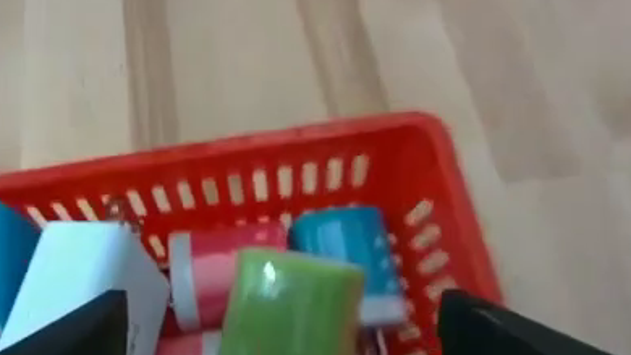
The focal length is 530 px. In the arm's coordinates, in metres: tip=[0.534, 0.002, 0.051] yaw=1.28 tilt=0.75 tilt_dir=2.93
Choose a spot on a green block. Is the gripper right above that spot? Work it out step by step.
Green block: at (282, 326)
Where the gripper would land: (287, 310)
Gap right in the picture ~ -0.001 m
Gap up in the picture ~ -0.003 m
Picture right, in the arm's axes = (cos(yaw), sin(yaw)) = (cos(1.28), sin(1.28)) = (0.287, 0.958)
Picture up, in the arm's axes = (-sin(yaw), cos(yaw)) = (-0.958, 0.287)
Move = gap right * picture right + gap up * picture up = -0.001 * (0.287, 0.958) + (-0.003) * (-0.958, 0.287) = (0.003, -0.002) m
New position = tip + move = (0.534, 0.002) + (0.003, -0.002) = (0.537, 0.000) m
Distance to move = sqrt(0.003**2 + (-0.002)**2) = 0.004 m
Lined up (within 0.02 m)? 0.004 < 0.02, so yes
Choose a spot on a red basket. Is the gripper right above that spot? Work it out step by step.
Red basket: at (427, 180)
Where the gripper would land: (287, 310)
Gap right in the picture ~ 0.037 m
Gap up in the picture ~ 0.034 m
Picture right, in the arm's axes = (cos(yaw), sin(yaw)) = (cos(1.28), sin(1.28)) = (0.287, 0.958)
Picture up, in the arm's axes = (-sin(yaw), cos(yaw)) = (-0.958, 0.287)
Move = gap right * picture right + gap up * picture up = 0.037 * (0.287, 0.958) + 0.034 * (-0.958, 0.287) = (-0.022, 0.045) m
New position = tip + move = (0.534, 0.002) + (-0.022, 0.045) = (0.512, 0.047) m
Distance to move = sqrt((-0.022)**2 + 0.045**2) = 0.050 m
Lined up (within 0.02 m)? 0.050 >= 0.02, so no
